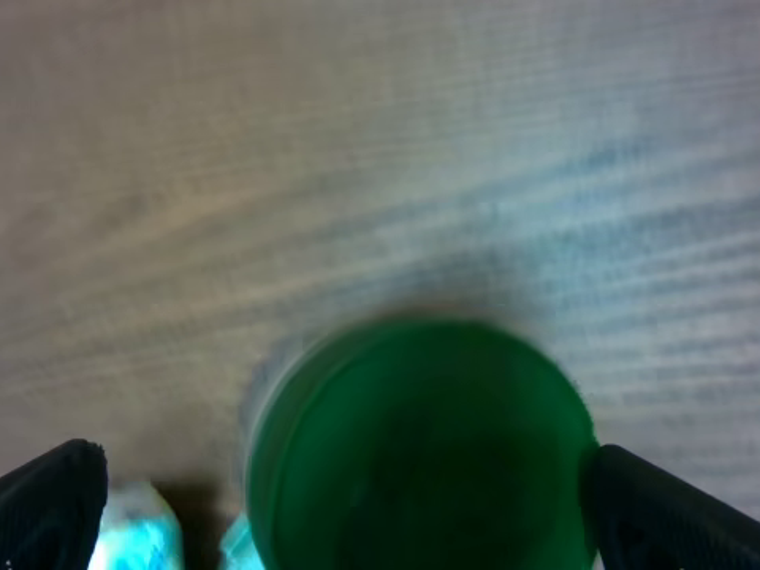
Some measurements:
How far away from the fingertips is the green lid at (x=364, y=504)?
7 millimetres

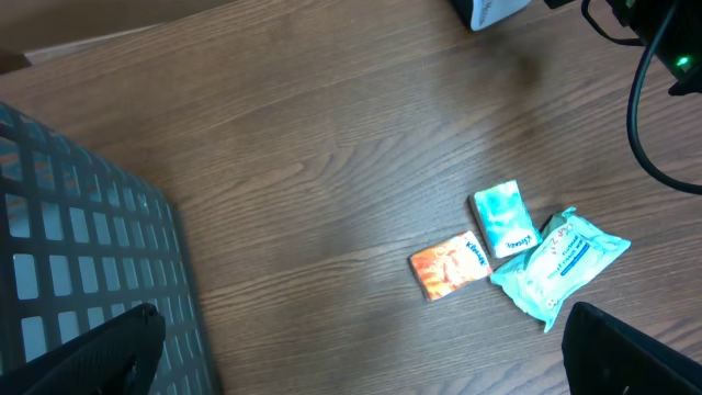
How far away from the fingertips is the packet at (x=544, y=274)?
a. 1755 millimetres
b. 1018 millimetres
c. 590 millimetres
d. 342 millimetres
d

